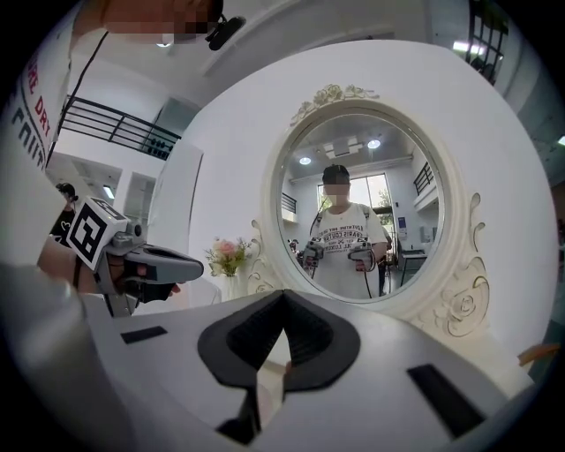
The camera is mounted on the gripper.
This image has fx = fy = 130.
### is the surface at (397, 226) nearer to camera compared to the surface at (280, 201)
(yes/no)
Yes.

### depth check: the surface at (229, 263) vs the surface at (162, 229), which is farther
The surface at (162, 229), I'd say.

### Between the surface at (347, 274) and the surface at (350, 288), how far is it?
Around 0.035 metres.

